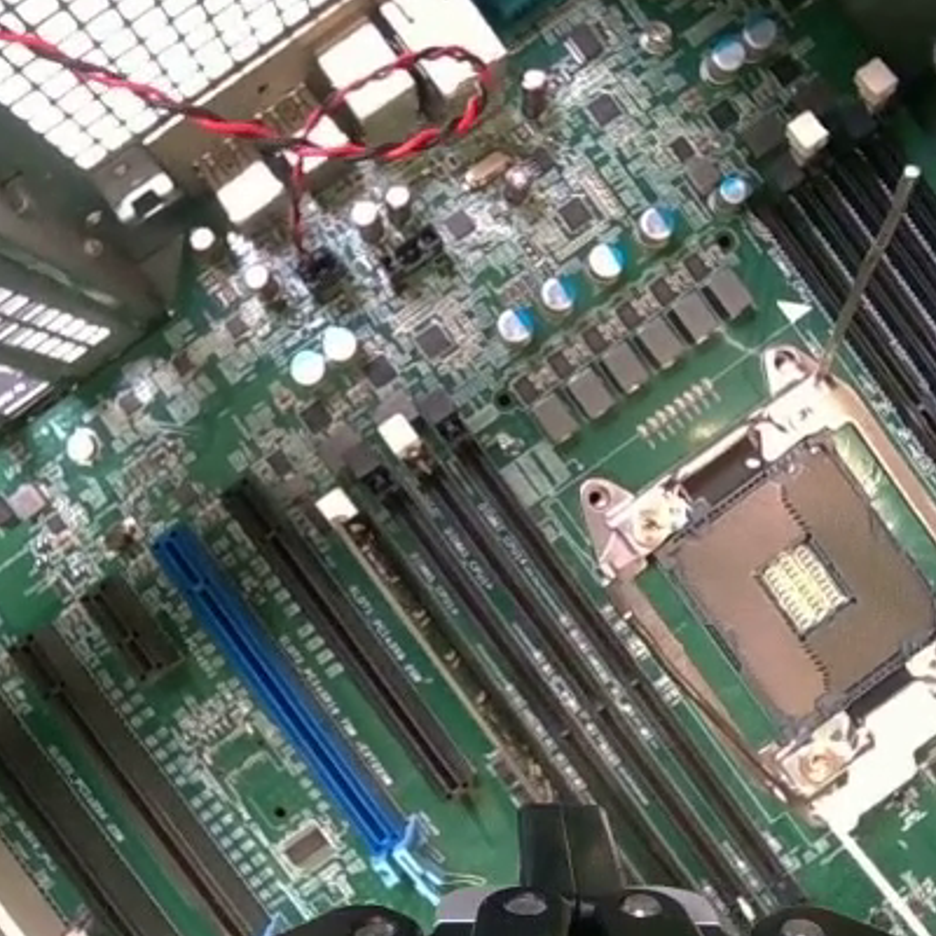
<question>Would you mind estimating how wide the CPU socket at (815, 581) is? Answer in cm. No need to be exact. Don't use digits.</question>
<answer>eight centimetres</answer>
